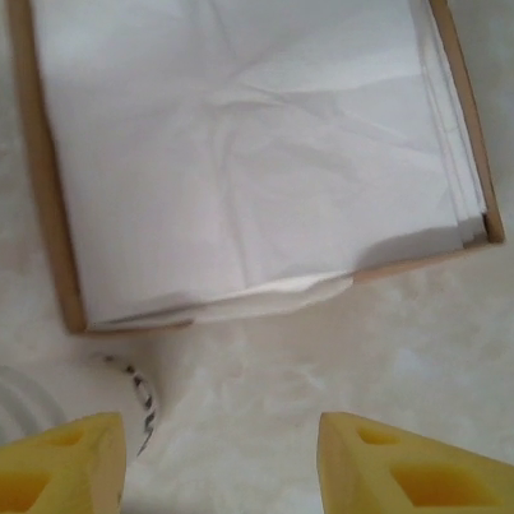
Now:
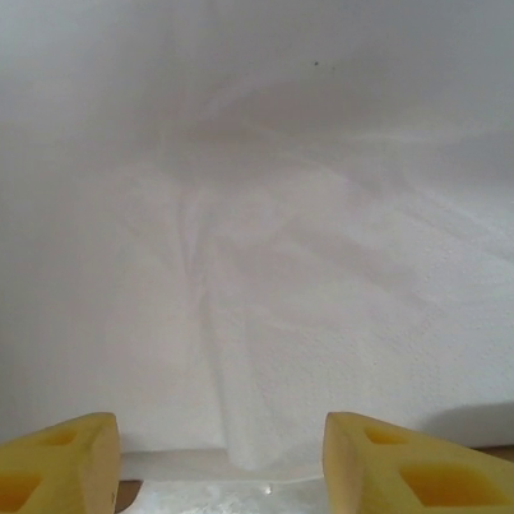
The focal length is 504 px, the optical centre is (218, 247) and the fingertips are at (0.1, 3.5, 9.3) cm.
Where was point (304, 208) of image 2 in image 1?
[282, 131]
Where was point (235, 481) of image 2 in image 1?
[253, 312]
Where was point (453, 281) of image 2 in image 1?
[373, 164]
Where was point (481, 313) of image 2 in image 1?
[391, 180]
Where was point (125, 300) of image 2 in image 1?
[181, 202]
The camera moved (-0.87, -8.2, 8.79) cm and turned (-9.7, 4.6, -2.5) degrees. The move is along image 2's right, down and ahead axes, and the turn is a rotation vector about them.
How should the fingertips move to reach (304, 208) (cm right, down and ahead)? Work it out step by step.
Match in image 1: (282, 131)
Lens distortion: small
Corrected for the turn = (282, 131) rotated by (9.7, -4.6, 2.5) degrees = (251, 40)
Disparity in y = 40 - 208 = -168 px
Pixels from centre = 40 - 247 = -207 px
Depth = (focal length * move down - pixels from centre * move ahead) / disparity = (504 * (-8.2) - (-207) * 8.79) / (-168) = (-4132.8 - (-1819.53)) / (-168) = -2313.27 / (-168) = 13.8 cm
Right of the camera = (x - centre x) * depth / focal length = (304 - 218) * 13.8 / 504 = 2.4 cm
Down from the camera = (y - centre y) * depth / focal length = (208 - 247) * 13.8 / 504 = -1.1 cm
Offset = (right, down, depth) - fingertips = (2.4, -1.1, 13.8) - (0.1, 3.5, 9.3) = (2.3, -4.6, 4.5) cm
Is that point where the fingertips would close? no
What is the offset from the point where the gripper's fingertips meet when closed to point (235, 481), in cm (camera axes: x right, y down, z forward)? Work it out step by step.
Match in image 1: (253, 312)
Lens distortion: small
Corrected for the turn = (253, 312) rotated by (9.7, -4.6, 2.5) degrees = (211, 227)
Disparity in y = 227 - 481 = -254 px
Pixels from centre = 227 - 247 = -20 px
Depth = (focal length * move down - pixels from centre * move ahead) / disparity = (504 * (-8.2) - (-20) * 8.79) / (-254) = (-4132.8 - (-175.8)) / (-254) = -3957 / (-254) = 15.6 cm
Right of the camera = (x - centre x) * depth / focal length = (235 - 218) * 15.6 / 504 = 0.5 cm
Down from the camera = (y - centre y) * depth / focal length = (481 - 247) * 15.6 / 504 = 7.2 cm
Offset = (right, down, depth) - fingertips = (0.5, 7.2, 15.6) - (0.1, 3.5, 9.3) = (0.4, 3.7, 6.3) cm
Is that point where the fingertips would close? no
